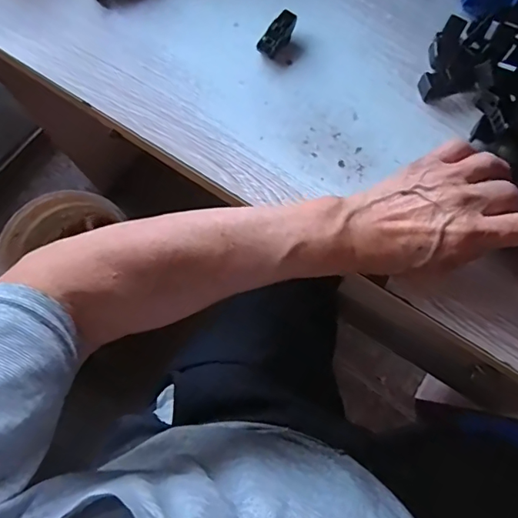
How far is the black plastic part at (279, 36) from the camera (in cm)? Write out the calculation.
Edges: (293, 13), (264, 54)
True span ≈ 4.8 cm
Span in the image = √((293 − 264)² + (54 − 13)²) = 50 px
Focal length ≈ 470 px
Distance from the camera = focal length × true span ÷ span in the image = 470 × 4.8 ÷ 50 = 45.1 cm
